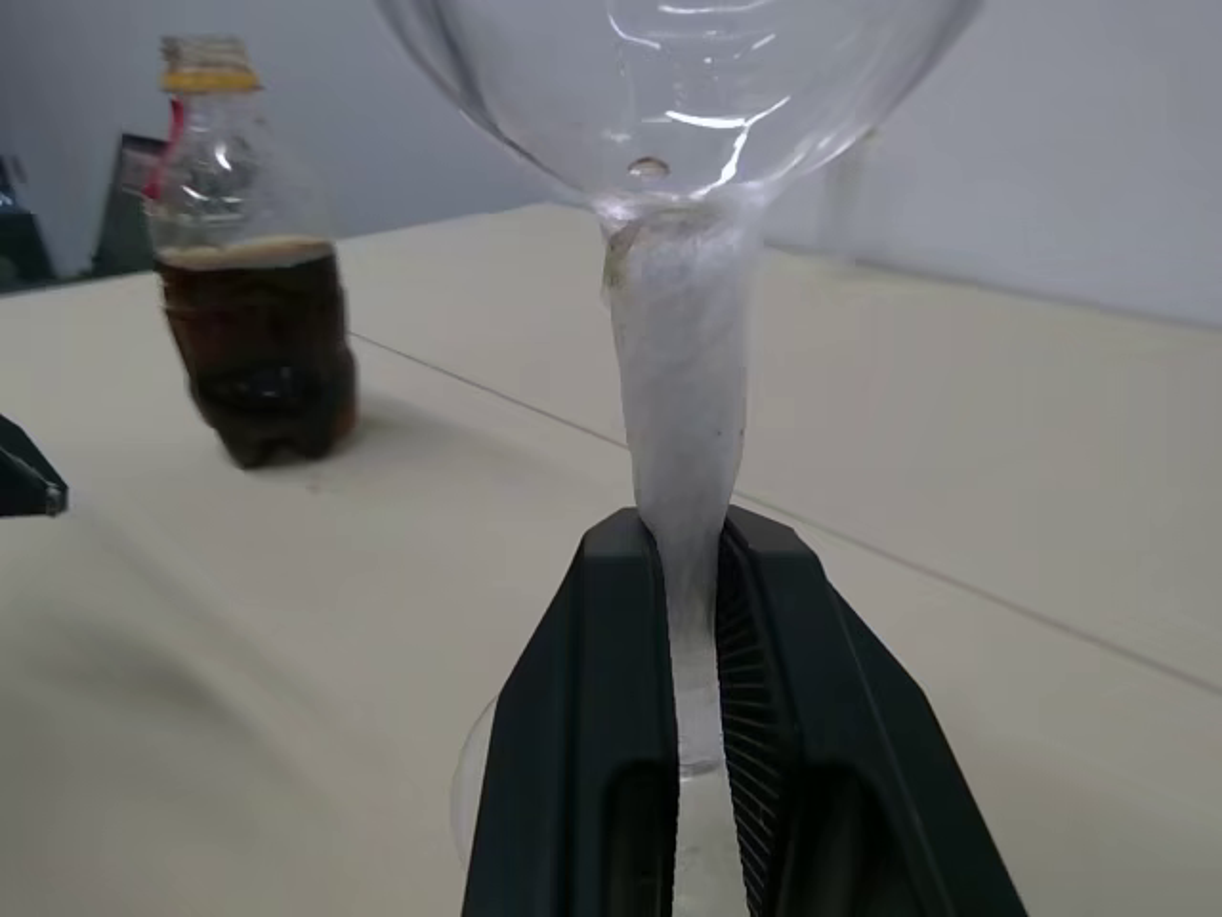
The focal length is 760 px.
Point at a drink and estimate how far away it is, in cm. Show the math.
Location: (256, 314)
Edge pixels: (245, 246), (276, 450)
Size in the image = √((276 - 245)² + (450 - 246)²) = 206 px
Real size ≈ 8.0 cm
Depth = focal length × real size / size in the image = 760 × 8.0 / 206 = 29.5 cm
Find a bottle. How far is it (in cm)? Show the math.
Location: (239, 234)
Edge pixels: (201, 37), (283, 446)
Size in the image = √((283 - 201)² + (446 - 37)²) = 417 px
Real size ≈ 14.8 cm
Depth = focal length × real size / size in the image = 760 × 14.8 / 417 = 27.0 cm
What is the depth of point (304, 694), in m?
0.202
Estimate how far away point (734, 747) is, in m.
0.076
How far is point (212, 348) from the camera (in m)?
0.284
